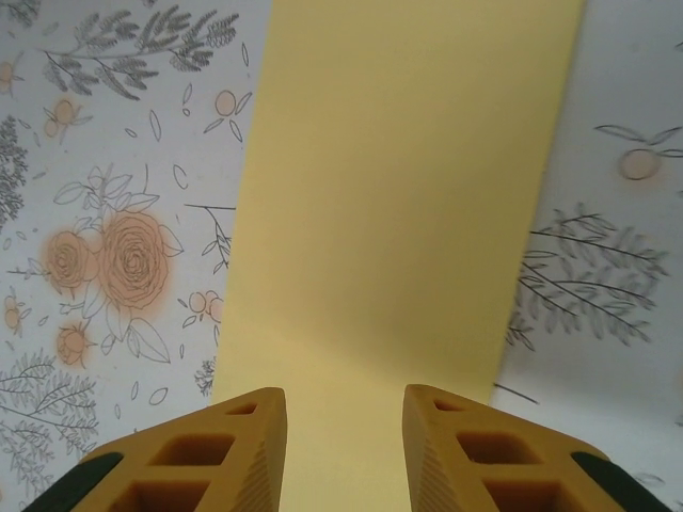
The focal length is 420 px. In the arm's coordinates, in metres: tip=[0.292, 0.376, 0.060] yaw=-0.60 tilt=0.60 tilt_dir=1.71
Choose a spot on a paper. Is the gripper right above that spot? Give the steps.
Paper: at (401, 136)
Going straight down, the gripper lands at: (402, 358)
Gap right in the picture ≈ 0.000 m
Gap up in the picture ≈ 0.070 m
Picture right, in the arm's axes = (cos(yaw), sin(yaw)) = (cos(-0.60), sin(-0.60)) = (0.825, -0.565)
Picture up, in the arm's axes = (-sin(yaw), cos(yaw)) = (0.565, 0.825)
Move = gap right × picture right + gap up × picture up = 0.000 × (0.825, -0.565) + 0.070 × (0.565, 0.825) = (0.040, 0.058) m
Goal = tip + move = (0.292, 0.376) + (0.040, 0.058) = (0.332, 0.434) m
Length of the move = √(0.040² + 0.058²) = 0.070 m
Lined up (within 0.02 m)? 0.070 ≥ 0.02, so no
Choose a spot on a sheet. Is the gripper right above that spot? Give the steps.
Sheet: at (126, 96)
Going straight down, the gripper lands at: (402, 358)
Gap right in the picture ≈ -0.117 m
Gap up in the picture ≈ 0.099 m
Picture right, in the arm's axes = (cos(yaw), sin(yaw)) = (cos(-0.60), sin(-0.60)) = (0.825, -0.565)
Picture up, in the arm's axes = (-sin(yaw), cos(yaw)) = (0.565, 0.825)
Move = gap right × picture right + gap up × picture up = -0.117 × (0.825, -0.565) + 0.099 × (0.565, 0.825) = (-0.041, 0.148) m
Goal = tip + move = (0.292, 0.376) + (-0.041, 0.148) = (0.251, 0.524) m
Length of the move = √((-0.041)² + 0.148²) = 0.154 m
Lined up (within 0.02 m)? 0.154 ≥ 0.02, so no
